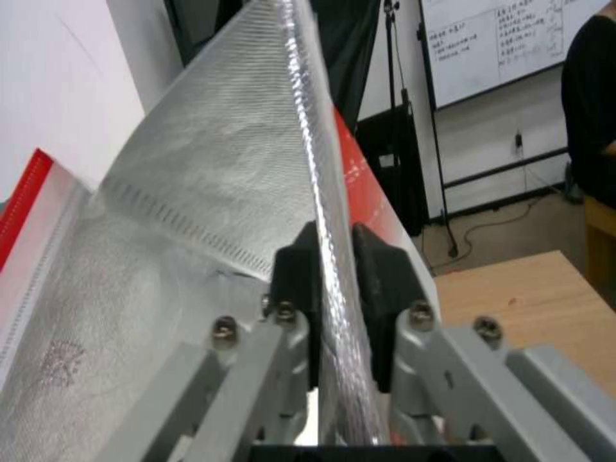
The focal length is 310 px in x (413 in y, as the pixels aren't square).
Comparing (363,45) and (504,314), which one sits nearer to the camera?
(504,314)

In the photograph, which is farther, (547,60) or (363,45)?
(547,60)

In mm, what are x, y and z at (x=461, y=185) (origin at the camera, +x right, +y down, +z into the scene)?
(1263, -285, 2618)

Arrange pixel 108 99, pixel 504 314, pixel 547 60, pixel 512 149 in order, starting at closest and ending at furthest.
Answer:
pixel 504 314 → pixel 108 99 → pixel 547 60 → pixel 512 149

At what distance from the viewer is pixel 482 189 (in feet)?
8.517

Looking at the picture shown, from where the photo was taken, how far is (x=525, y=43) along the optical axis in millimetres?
2040

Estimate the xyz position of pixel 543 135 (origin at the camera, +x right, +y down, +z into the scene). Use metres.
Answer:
(1.816, -0.559, 2.418)

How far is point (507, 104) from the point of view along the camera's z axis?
241.2 cm

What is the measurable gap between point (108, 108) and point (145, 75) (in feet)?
0.372

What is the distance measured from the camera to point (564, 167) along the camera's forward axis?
2.409m

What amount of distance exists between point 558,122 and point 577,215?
575 mm

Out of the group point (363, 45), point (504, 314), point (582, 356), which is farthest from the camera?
point (363, 45)

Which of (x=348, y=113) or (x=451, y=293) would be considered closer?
(x=451, y=293)

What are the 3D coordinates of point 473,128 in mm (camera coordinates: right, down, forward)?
(1314, -625, 2514)

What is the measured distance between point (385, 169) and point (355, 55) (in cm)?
161.2

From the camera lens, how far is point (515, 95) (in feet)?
7.810

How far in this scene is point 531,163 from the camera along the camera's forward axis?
2.453 meters

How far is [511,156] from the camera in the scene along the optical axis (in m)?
2.505

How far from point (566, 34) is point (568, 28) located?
2.5cm

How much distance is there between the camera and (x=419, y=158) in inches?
101.28

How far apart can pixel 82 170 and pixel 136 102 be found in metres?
0.242

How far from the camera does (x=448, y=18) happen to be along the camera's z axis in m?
2.087

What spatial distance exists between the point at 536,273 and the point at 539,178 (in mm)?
2352
